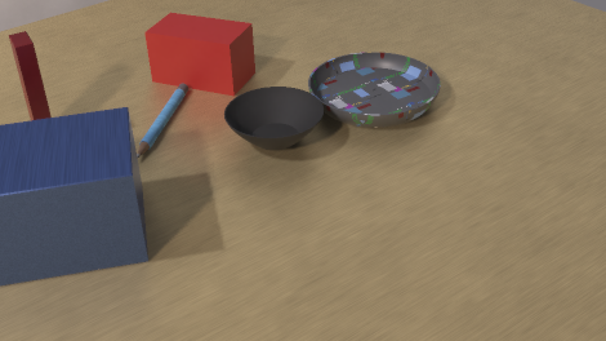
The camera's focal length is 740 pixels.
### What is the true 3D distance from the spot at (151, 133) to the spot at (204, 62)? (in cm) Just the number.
10.6

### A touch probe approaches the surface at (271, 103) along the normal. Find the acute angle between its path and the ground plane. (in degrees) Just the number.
41

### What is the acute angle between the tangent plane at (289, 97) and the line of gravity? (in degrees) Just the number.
36

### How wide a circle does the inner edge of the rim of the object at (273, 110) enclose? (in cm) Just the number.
8.8

